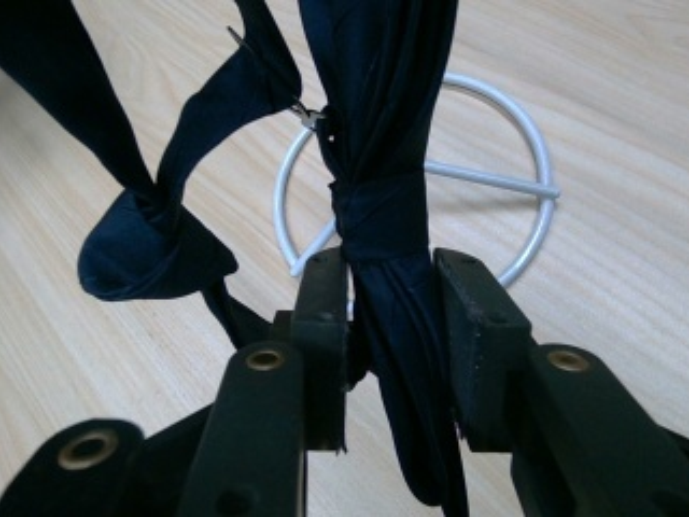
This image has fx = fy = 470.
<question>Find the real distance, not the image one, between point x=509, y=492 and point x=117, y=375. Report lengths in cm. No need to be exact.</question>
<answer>Approximately 19 cm.</answer>
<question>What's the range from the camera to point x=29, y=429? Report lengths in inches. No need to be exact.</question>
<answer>Approximately 9 in.</answer>
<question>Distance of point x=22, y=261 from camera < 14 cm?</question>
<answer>No.</answer>
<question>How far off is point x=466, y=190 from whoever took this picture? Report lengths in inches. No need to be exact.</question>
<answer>Approximately 9 in.</answer>
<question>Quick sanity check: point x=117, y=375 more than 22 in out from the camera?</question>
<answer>No.</answer>
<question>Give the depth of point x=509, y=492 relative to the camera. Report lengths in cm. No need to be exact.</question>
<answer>Approximately 18 cm.</answer>
